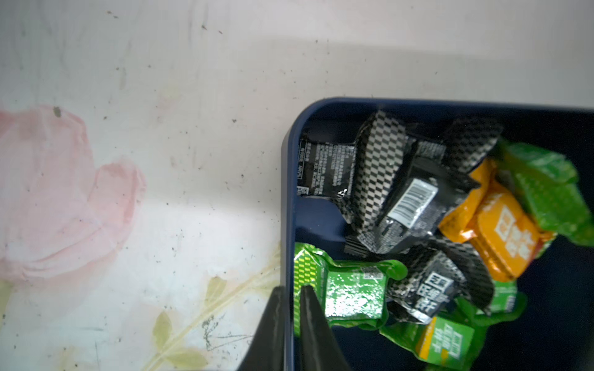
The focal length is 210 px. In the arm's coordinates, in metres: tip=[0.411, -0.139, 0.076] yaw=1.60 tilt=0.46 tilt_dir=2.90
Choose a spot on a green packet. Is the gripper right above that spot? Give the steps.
Green packet: at (347, 283)
Spot straight below the gripper: (282, 251)
Offset right in the picture ~ 0.042 m
Offset up in the picture ~ -0.015 m
Picture right, in the arm's axes = (cos(yaw), sin(yaw)) = (cos(1.60), sin(1.60)) = (-0.029, 1.000)
Picture up, in the arm's axes = (-sin(yaw), cos(yaw)) = (-1.000, -0.029)
Move = offset right * picture right + offset up * picture up = 0.042 * (-0.029, 1.000) + (-0.015) * (-1.000, -0.029) = (0.014, 0.042) m
Goal = tip + move = (0.411, -0.139) + (0.014, 0.042) = (0.425, -0.097) m
Length of the move = sqrt(0.014**2 + 0.042**2) = 0.044 m
Lined up (within 0.02 m)? 0.044 >= 0.02, so no
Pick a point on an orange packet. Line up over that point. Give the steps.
Orange packet: at (454, 228)
Spot straight below the gripper: (282, 251)
Offset right in the picture ~ 0.106 m
Offset up in the picture ~ 0.021 m
Picture right, in the arm's axes = (cos(yaw), sin(yaw)) = (cos(1.60), sin(1.60)) = (-0.029, 1.000)
Picture up, in the arm's axes = (-sin(yaw), cos(yaw)) = (-1.000, -0.029)
Move = offset right * picture right + offset up * picture up = 0.106 * (-0.029, 1.000) + 0.021 * (-1.000, -0.029) = (-0.024, 0.105) m
Goal = tip + move = (0.411, -0.139) + (-0.024, 0.105) = (0.387, -0.034) m
Length of the move = sqrt((-0.024)**2 + 0.105**2) = 0.108 m
Lined up before moving (within 0.02 m)? 0.108 >= 0.02, so no
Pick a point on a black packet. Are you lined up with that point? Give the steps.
Black packet: at (421, 294)
Spot straight below the gripper: (282, 251)
Offset right in the picture ~ 0.093 m
Offset up in the picture ~ -0.024 m
Picture right, in the arm's axes = (cos(yaw), sin(yaw)) = (cos(1.60), sin(1.60)) = (-0.029, 1.000)
Picture up, in the arm's axes = (-sin(yaw), cos(yaw)) = (-1.000, -0.029)
Move = offset right * picture right + offset up * picture up = 0.093 * (-0.029, 1.000) + (-0.024) * (-1.000, -0.029) = (0.021, 0.094) m
Goal = tip + move = (0.411, -0.139) + (0.021, 0.094) = (0.432, -0.045) m
Length of the move = sqrt(0.021**2 + 0.094**2) = 0.096 m
Lined up (within 0.02 m)? 0.096 >= 0.02, so no
